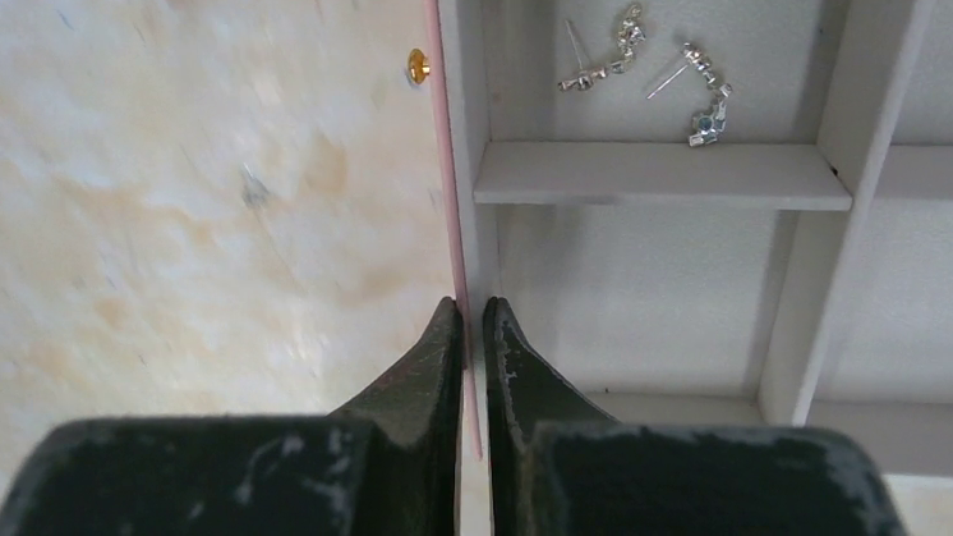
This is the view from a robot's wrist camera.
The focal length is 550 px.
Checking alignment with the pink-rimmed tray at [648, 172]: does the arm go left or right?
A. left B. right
B
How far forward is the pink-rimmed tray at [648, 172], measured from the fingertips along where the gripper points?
0.012 meters
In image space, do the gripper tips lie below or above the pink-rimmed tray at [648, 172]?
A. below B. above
A
